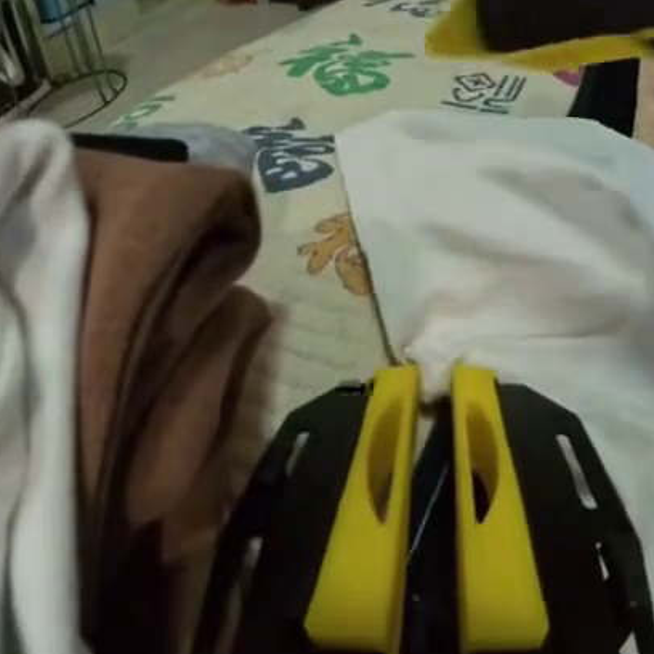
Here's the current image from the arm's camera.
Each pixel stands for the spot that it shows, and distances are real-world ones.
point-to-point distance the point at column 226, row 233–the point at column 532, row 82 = 339 millimeters
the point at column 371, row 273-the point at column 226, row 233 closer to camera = the point at column 226, row 233
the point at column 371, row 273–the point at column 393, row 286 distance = 17 millimeters
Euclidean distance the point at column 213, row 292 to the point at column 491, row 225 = 172 millimeters
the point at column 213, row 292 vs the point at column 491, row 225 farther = the point at column 491, row 225
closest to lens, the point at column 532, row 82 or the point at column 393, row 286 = the point at column 393, row 286
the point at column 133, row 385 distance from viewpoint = 81 millimeters
